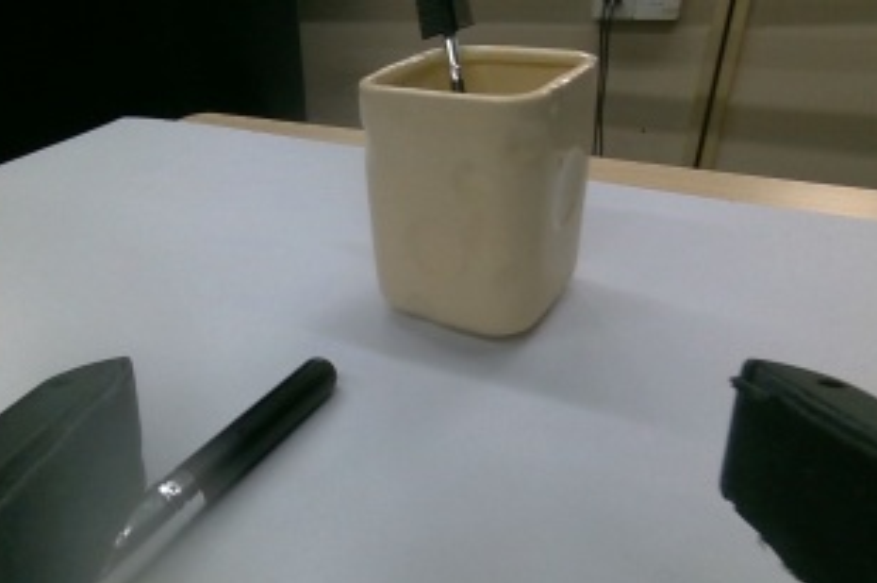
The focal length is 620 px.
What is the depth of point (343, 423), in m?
0.244
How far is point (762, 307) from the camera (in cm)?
28.0
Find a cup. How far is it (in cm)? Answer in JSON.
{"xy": [482, 185], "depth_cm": 23.1}
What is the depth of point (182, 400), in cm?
26.5
